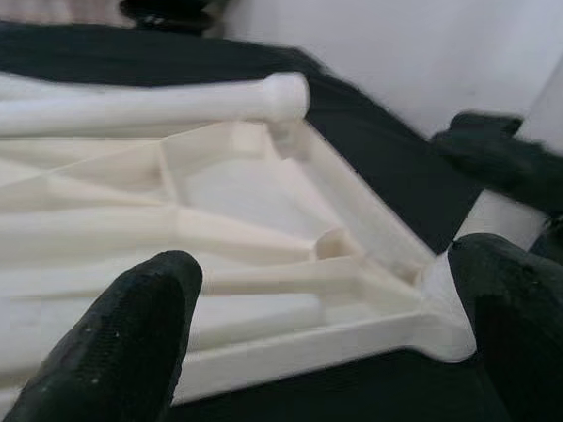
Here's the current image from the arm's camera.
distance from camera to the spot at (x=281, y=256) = 0.273 m.
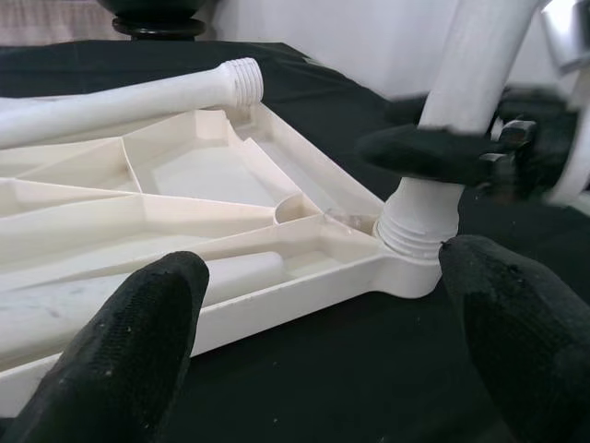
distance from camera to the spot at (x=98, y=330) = 0.064 m.
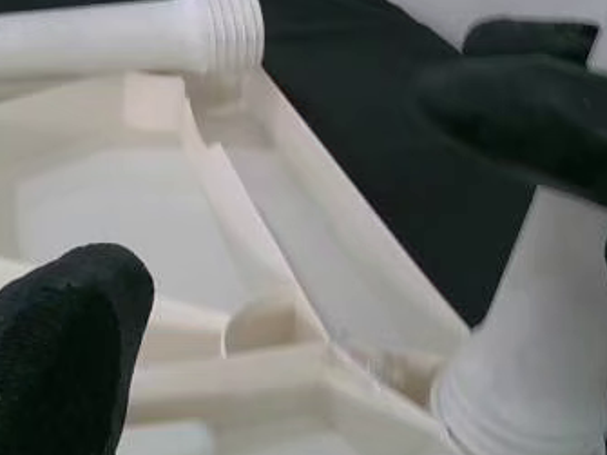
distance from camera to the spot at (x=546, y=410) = 0.219 m.
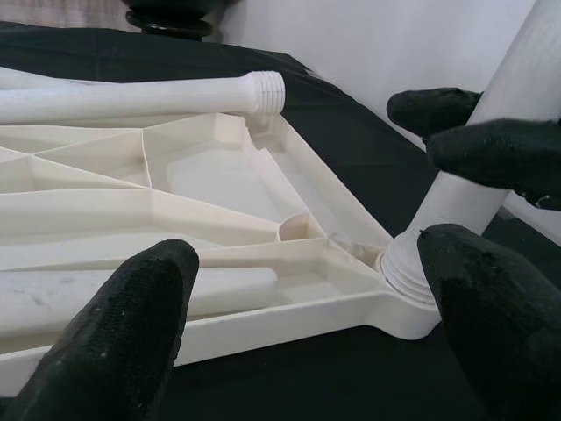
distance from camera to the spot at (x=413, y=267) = 0.224 m.
